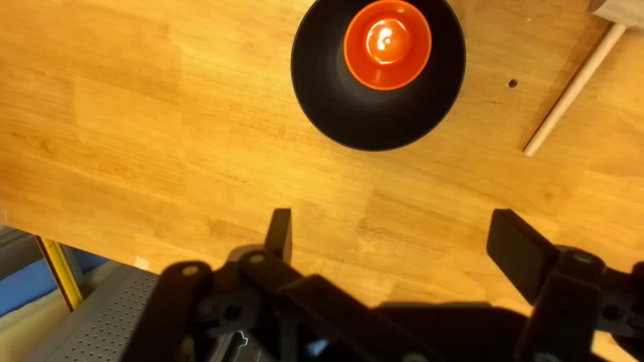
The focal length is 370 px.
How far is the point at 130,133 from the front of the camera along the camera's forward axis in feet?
1.717

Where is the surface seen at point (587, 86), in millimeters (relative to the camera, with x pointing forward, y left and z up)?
(406, -289, 106)

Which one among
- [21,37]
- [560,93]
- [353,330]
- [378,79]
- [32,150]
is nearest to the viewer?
[353,330]

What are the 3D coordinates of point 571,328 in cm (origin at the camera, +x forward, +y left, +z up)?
(7.9, -5.3, -3.1)

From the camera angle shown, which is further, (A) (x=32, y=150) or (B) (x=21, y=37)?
(A) (x=32, y=150)

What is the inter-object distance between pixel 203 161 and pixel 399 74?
30.0 centimetres

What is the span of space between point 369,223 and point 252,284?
0.426m

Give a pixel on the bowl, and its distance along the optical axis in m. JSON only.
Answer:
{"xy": [372, 127], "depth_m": 0.417}

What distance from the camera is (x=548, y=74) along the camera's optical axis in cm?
40.7

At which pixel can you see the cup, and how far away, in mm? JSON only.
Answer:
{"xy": [388, 75], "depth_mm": 380}

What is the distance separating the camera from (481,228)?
497 millimetres

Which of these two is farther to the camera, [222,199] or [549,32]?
[222,199]

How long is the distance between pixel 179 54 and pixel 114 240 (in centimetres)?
33.9

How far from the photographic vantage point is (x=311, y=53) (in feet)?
1.295

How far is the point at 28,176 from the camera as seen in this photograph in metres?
0.587

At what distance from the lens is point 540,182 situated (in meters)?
0.460

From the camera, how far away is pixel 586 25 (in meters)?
0.382

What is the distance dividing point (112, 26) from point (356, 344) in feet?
1.732

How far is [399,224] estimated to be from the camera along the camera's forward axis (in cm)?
51.6
